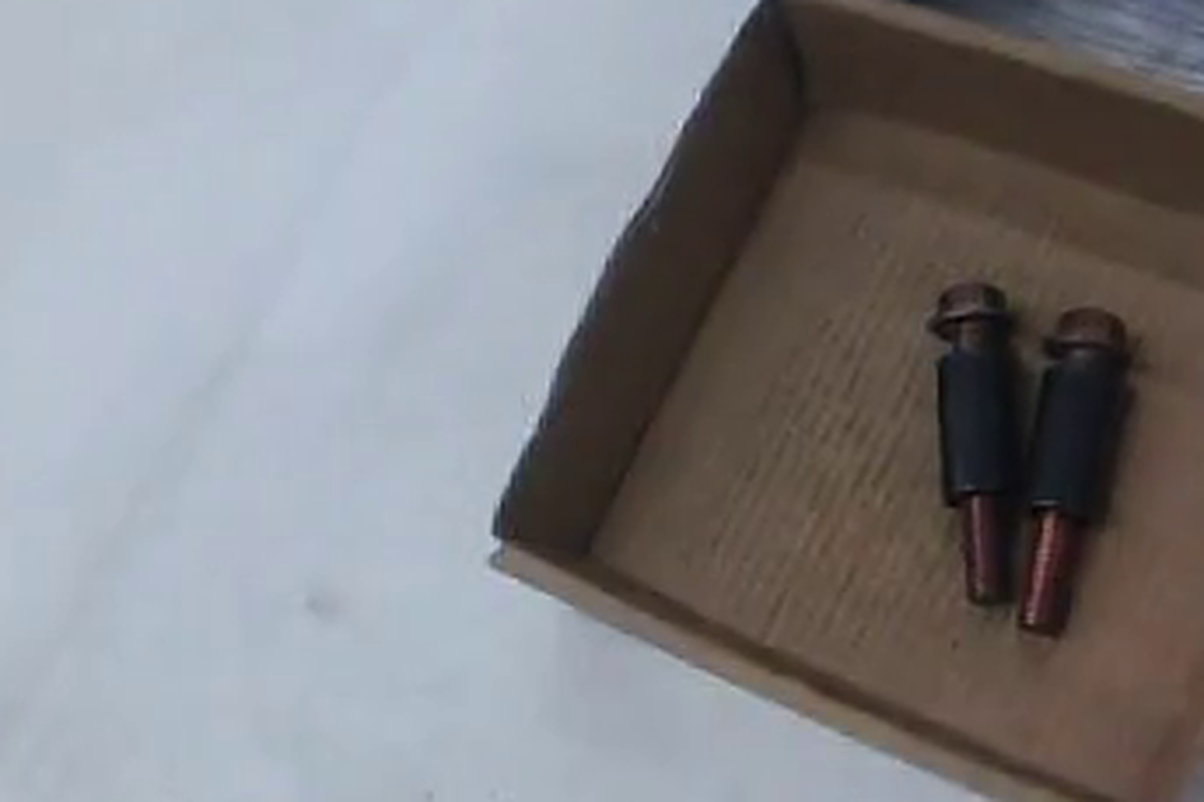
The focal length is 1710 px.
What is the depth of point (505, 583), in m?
0.417
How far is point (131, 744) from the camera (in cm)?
42.7
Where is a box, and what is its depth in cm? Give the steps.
Location: (817, 688)
Edge pixels: (816, 720), (1111, 70)
Size in pixels = sqrt((1111 - 816)**2 + (720 - 70)**2) = 714 px
Actual size ~ 15.3 cm
Depth = focal length * actual size / size in pixels = 1710 * 15.3 / 714 = 36.6 cm
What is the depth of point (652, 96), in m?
0.435
